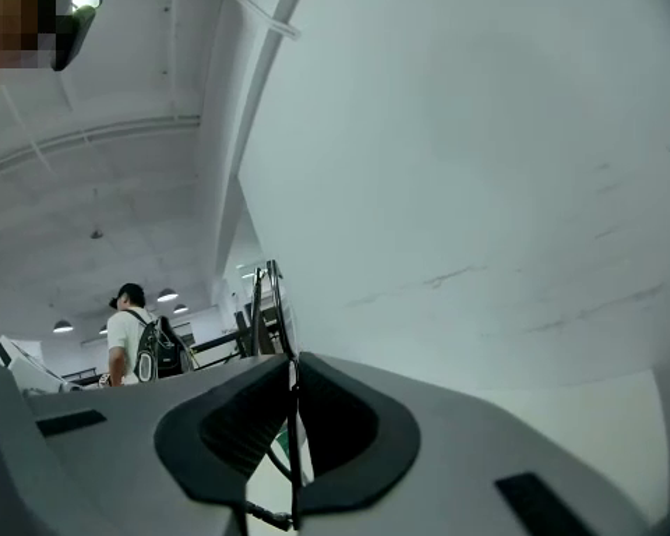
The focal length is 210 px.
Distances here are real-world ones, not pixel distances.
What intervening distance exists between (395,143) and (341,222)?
0.304 metres

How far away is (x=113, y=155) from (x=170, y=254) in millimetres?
3316

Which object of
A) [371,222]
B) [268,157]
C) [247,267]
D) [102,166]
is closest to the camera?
[371,222]

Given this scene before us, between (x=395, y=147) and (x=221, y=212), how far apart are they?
201.3cm

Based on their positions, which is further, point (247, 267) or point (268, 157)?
point (247, 267)

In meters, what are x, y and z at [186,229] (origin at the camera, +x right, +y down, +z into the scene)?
(-3.402, -0.859, 4.033)

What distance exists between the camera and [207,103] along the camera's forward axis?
1533 millimetres

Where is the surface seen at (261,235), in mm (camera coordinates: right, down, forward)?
(-468, -210, 1283)

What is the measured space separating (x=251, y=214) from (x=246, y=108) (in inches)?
27.01

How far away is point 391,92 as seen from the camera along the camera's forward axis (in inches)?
16.42

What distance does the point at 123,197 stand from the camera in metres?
2.318

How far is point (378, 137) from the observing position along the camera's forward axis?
0.490 meters

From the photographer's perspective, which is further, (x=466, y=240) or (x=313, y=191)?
(x=313, y=191)

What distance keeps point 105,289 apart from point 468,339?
750.1 centimetres

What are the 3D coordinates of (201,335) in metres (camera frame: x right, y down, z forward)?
(-3.508, 1.917, 4.857)

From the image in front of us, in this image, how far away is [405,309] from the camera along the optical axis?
0.585 metres

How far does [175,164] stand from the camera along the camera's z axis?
241.1 centimetres

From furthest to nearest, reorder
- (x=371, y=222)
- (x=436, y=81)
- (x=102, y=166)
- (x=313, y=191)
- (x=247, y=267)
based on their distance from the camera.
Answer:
(x=247, y=267) → (x=102, y=166) → (x=313, y=191) → (x=371, y=222) → (x=436, y=81)

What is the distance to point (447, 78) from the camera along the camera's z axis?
32.0cm

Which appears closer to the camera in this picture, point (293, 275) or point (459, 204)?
point (459, 204)

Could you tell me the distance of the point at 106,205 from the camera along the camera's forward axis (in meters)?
2.211

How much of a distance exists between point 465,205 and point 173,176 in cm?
387.8

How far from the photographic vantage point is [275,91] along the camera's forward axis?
74.3 cm
